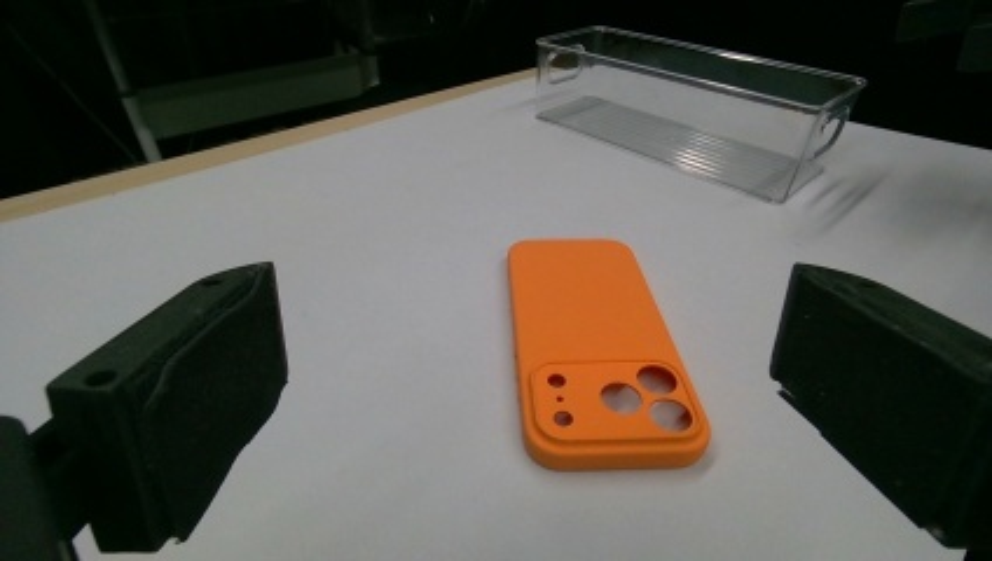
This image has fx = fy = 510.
Does the orange case near (611, 410) fit in 0.2 meters of space side to side? Answer yes or no.
Yes

camera to the orange case near (611, 410) distance pls
Reply in plain English.
I'd estimate 0.212 meters.

camera to the tray near (735, 115) distance pls
Reply in plain English.
Around 0.371 meters.

